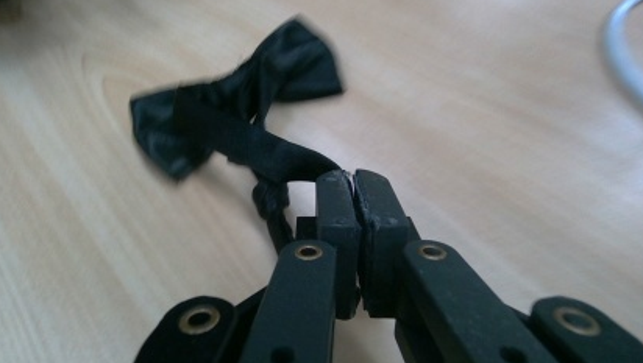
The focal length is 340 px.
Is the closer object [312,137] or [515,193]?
[515,193]

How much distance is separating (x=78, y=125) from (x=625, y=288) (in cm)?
23.1

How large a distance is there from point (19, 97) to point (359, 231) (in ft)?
0.667

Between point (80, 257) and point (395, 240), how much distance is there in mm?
121

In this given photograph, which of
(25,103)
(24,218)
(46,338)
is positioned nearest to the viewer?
(46,338)

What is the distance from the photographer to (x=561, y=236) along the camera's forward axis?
118mm

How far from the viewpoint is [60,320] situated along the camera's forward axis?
0.381 ft

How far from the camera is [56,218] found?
138mm

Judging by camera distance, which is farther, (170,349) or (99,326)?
(99,326)

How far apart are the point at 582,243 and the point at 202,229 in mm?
137

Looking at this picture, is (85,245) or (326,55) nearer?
(85,245)

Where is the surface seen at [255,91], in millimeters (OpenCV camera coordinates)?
(-30, -41, 153)

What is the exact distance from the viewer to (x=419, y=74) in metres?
0.165

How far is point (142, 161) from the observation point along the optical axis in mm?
150

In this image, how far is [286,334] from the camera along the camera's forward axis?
50mm

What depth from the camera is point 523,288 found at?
110mm

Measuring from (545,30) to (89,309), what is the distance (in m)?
0.239

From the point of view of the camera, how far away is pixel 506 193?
0.128 metres

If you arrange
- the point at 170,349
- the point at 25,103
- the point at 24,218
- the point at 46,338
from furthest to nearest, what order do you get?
the point at 25,103 > the point at 24,218 > the point at 46,338 > the point at 170,349

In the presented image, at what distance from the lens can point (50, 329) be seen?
11.5 cm

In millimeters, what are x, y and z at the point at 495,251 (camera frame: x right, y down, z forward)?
(60, 24, 117)

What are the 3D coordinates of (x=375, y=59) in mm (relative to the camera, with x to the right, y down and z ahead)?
(27, -62, 172)

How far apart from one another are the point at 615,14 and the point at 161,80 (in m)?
0.234
